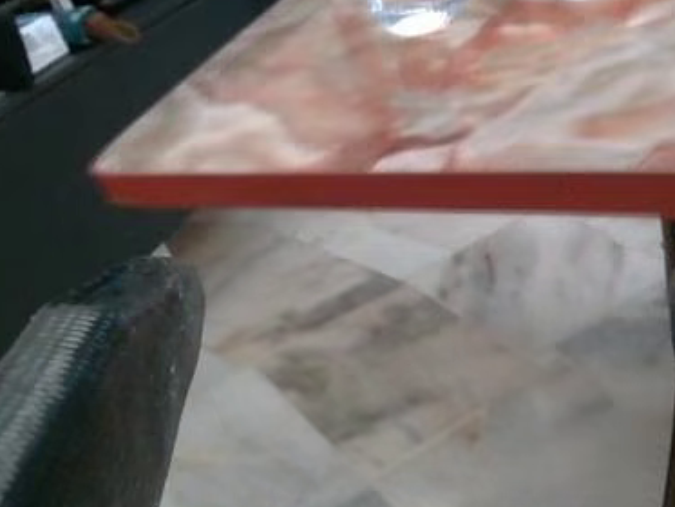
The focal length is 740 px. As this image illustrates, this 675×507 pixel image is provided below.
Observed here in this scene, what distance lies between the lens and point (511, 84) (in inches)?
10.66

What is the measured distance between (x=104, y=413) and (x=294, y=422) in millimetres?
1021

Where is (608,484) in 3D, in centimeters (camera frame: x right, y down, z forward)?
(32.1, 27.3, 83.1)

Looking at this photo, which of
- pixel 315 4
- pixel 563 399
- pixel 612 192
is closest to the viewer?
pixel 612 192

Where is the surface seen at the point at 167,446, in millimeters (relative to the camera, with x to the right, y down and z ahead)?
(-21, 24, 91)

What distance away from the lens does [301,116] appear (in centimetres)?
31.0

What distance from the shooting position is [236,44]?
16.45 inches

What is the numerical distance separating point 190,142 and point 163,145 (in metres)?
0.017

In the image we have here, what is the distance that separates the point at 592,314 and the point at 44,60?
841mm

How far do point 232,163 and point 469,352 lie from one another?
32.13 inches

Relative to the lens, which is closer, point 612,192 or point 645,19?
point 612,192

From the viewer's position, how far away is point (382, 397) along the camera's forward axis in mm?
1043

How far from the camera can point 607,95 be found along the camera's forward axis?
0.792ft

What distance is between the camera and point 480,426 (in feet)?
3.113

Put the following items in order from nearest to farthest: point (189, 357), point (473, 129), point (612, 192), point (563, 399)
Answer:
point (189, 357) → point (612, 192) → point (473, 129) → point (563, 399)

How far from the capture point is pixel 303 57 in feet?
1.201

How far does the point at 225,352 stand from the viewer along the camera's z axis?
1.233 meters

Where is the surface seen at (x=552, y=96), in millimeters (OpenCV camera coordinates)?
(78, -57, 252)

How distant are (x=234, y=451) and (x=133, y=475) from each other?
101.8 centimetres

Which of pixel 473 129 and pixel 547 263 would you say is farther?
pixel 547 263

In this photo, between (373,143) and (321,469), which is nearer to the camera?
(373,143)

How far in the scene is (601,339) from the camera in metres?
0.990

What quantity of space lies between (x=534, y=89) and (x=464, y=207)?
0.191ft
